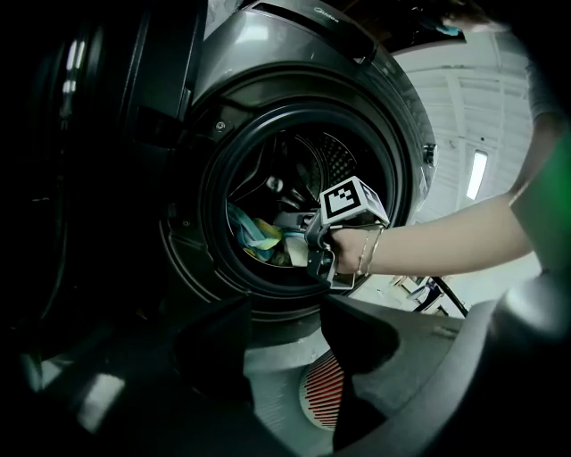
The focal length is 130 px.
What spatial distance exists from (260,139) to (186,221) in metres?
0.15

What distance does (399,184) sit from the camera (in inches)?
8.88

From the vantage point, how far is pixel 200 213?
6.56 inches

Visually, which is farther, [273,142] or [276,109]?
[273,142]

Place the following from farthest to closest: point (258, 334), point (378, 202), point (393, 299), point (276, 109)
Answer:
1. point (393, 299)
2. point (258, 334)
3. point (378, 202)
4. point (276, 109)

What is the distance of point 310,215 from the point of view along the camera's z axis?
230 mm

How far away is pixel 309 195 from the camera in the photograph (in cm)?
64.7

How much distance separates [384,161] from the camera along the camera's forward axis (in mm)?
195

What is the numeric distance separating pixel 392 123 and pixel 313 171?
459mm

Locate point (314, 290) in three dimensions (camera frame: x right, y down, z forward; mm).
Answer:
(68, 147, 305)

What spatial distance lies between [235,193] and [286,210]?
0.26m

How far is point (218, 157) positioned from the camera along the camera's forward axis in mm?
141

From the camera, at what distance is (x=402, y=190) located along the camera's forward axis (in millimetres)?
234

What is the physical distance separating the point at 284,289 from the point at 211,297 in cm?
14.8

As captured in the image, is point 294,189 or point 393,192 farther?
point 294,189

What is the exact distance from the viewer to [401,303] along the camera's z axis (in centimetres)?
218.7

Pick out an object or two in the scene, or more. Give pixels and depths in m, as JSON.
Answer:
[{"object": "dark rubber seal", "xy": [210, 224], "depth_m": 0.175}]

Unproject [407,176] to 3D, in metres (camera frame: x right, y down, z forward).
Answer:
(0.255, -0.114, 0.216)
